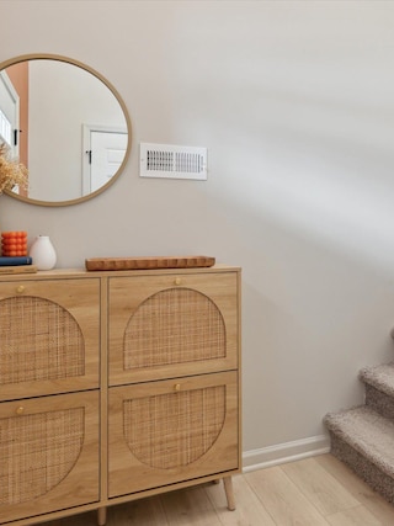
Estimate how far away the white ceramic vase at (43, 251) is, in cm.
158.5
